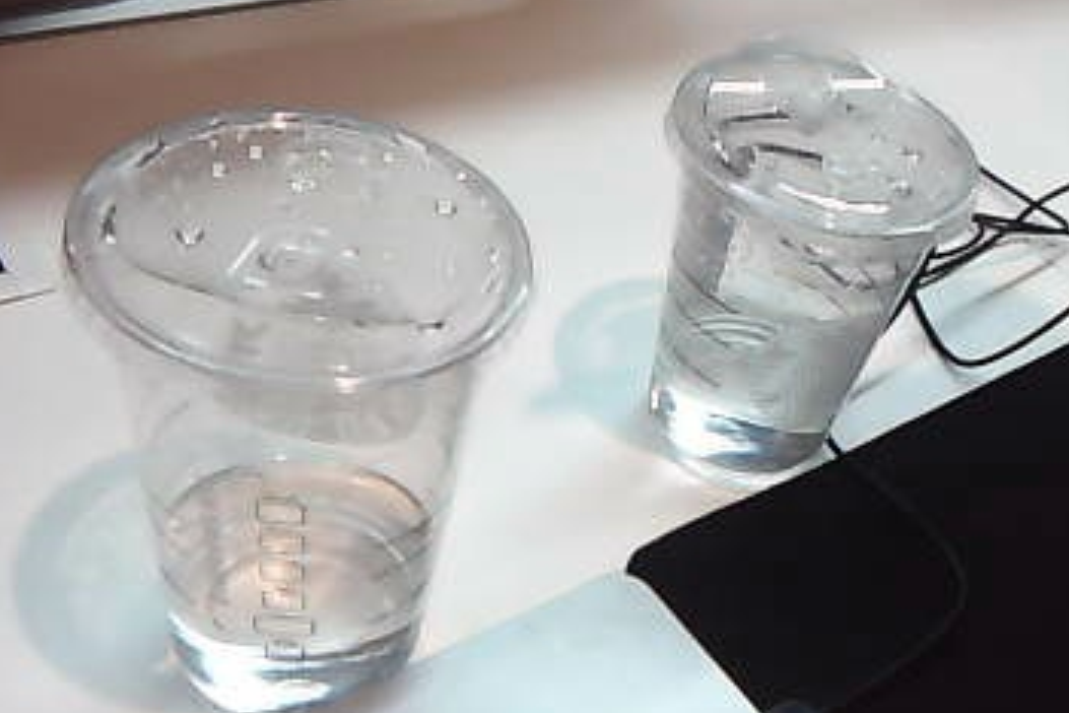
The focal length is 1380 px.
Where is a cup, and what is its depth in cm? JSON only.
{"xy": [303, 278], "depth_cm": 29.4}
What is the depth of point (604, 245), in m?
0.57
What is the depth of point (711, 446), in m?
0.49
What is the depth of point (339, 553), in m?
0.33
